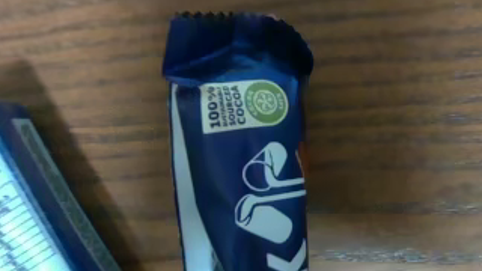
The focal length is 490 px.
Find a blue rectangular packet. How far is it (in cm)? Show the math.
Pixel: (237, 68)
Edges: (178, 212), (304, 208)
Apparent size = √((304 - 178)² + (212 - 208)²) = 126 px
Actual size ≈ 2.9 cm
Distance from the camera = focal length · actual size / apparent size = 490 · 2.9 / 126 = 11.3 cm
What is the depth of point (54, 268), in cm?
11.2
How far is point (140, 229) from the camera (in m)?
0.133
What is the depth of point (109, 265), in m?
0.126
